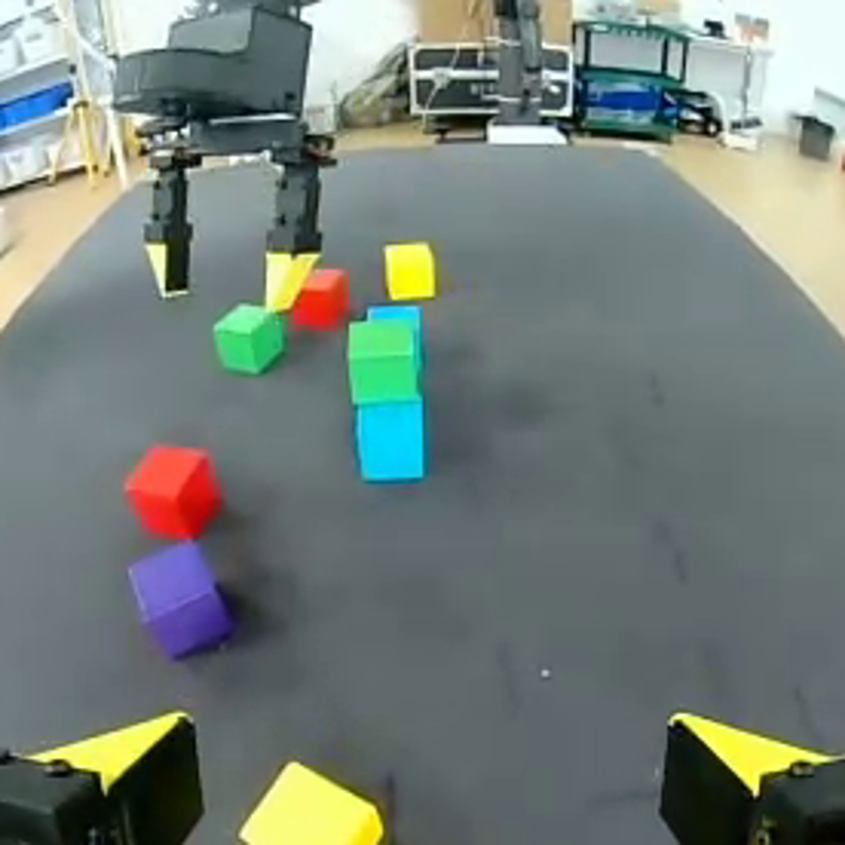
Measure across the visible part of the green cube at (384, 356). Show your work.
Actual size ≈ 3.8 cm
Endpoints: (384, 322), (384, 402)
Apparent size = 402 − 322 = 80 px
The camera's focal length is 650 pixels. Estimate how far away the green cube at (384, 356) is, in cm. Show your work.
Depth = focal length × actual size / apparent size = 650 × 3.8 / 80 = 30.9 cm
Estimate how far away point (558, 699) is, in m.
0.23
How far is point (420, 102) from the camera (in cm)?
318.3
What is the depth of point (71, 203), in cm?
299.7
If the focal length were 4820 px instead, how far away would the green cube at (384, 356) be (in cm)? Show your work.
Depth = focal length × actual size / apparent size = 4820 × 3.8 / 80 = 228.9 cm
